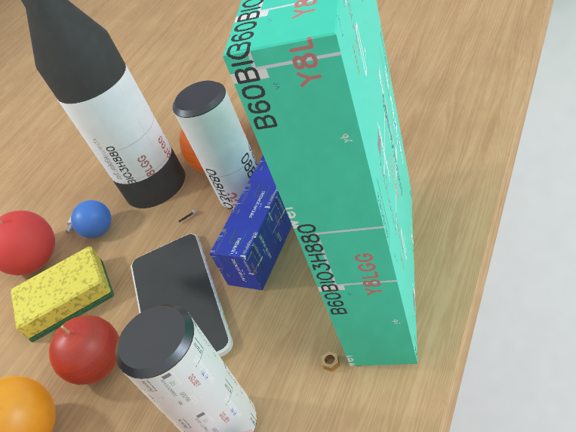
Prompt: Can you tell how far the box at (334,155) is from the camera?
A: 301 millimeters B: 145 millimeters
Response: A

Prompt: Given point (92,427) and the sponge at (60,294), return the one closer to the camera.
A: point (92,427) B: the sponge at (60,294)
Response: A

Prompt: How far is the can at (216,138) from where the picture was taken?
A: 1077 millimeters B: 550 millimeters C: 281 millimeters
Response: B

Prompt: Between the can at (216,138) and the ball at (90,219), how far is it?
A: 291 millimeters B: 112 millimeters C: 181 millimeters D: 468 millimeters
Response: C

Prompt: Say the depth of the ball at (90,219).
A: 629 millimeters B: 1368 millimeters C: 2976 millimeters
Response: A

Prompt: dist the box at (334,155) to point (92,427)?
A: 214 millimeters B: 135 millimeters C: 339 millimeters
Response: C

Prompt: Which is the more faraway one, point (50,53) or point (211,189)?
A: point (50,53) B: point (211,189)
Response: B

Prompt: which one is more distant point (328,153) or point (392,336)
A: point (328,153) B: point (392,336)
Response: B

